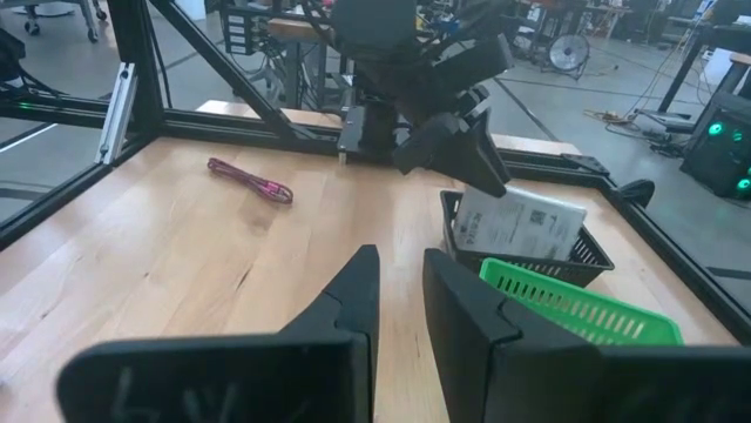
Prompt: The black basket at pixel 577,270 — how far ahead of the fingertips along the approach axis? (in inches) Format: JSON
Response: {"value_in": 8.7}

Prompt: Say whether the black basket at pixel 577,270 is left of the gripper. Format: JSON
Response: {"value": false}

